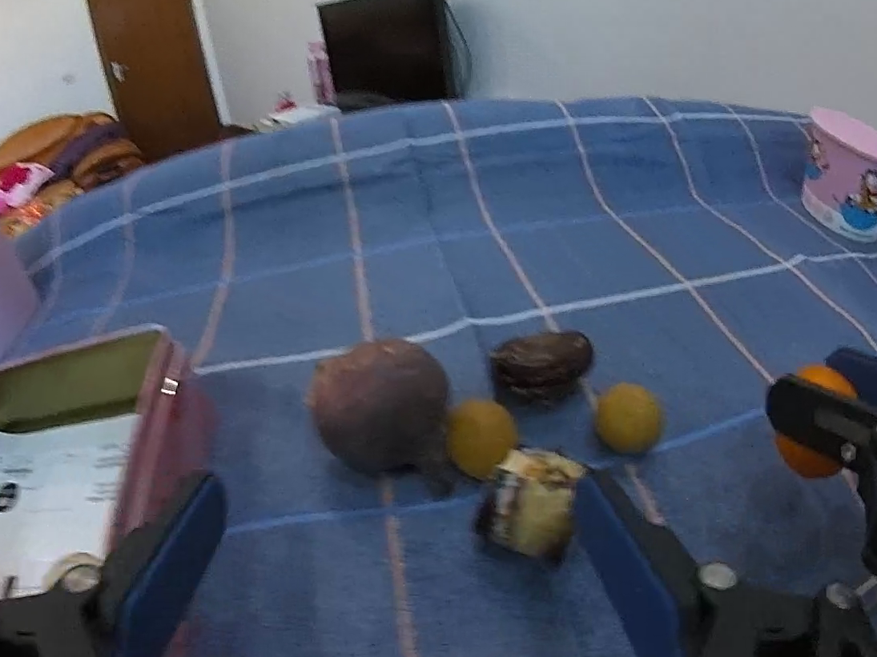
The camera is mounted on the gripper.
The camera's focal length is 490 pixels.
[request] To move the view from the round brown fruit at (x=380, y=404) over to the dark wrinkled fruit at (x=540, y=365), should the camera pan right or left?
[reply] Right.
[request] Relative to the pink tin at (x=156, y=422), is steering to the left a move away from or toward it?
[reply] Toward.
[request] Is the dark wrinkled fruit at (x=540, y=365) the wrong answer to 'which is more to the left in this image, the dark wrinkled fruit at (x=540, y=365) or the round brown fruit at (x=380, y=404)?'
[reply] Yes.
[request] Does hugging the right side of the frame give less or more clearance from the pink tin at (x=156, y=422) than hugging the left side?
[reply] More.
